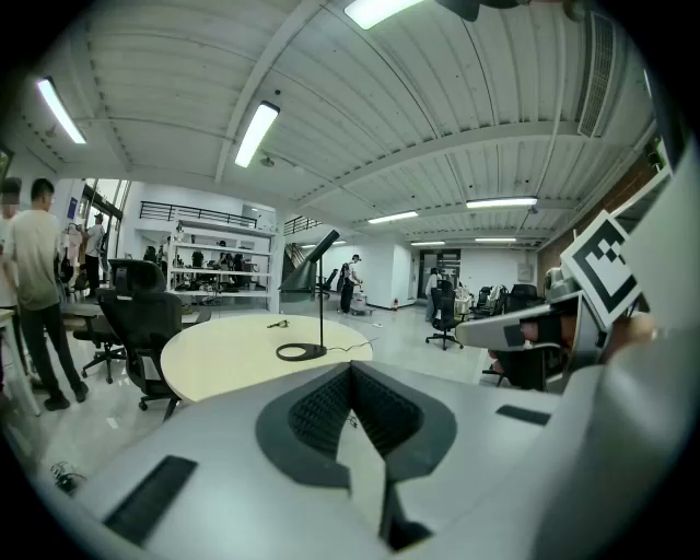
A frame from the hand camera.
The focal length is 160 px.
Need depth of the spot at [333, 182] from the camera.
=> 2.92 m
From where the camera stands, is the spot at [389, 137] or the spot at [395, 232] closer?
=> The spot at [389, 137]
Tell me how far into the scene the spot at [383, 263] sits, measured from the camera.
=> 5.71 m
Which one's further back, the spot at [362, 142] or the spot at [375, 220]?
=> The spot at [375, 220]
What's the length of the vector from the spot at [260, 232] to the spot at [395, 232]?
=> 4.17 m
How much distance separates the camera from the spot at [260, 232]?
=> 3.10 m
